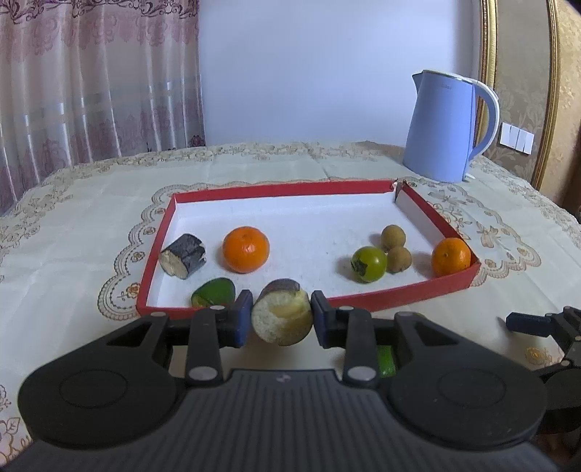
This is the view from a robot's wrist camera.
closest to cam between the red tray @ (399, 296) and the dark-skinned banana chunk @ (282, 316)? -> The dark-skinned banana chunk
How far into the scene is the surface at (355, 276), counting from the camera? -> Approximately 9.9 in
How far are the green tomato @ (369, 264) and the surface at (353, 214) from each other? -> Approximately 5.0 in
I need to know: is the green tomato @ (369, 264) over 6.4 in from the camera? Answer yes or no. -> Yes
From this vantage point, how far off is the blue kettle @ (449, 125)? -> Approximately 17.2 in
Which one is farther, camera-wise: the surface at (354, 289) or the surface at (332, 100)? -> The surface at (332, 100)
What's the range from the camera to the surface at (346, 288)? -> Approximately 9.4 in
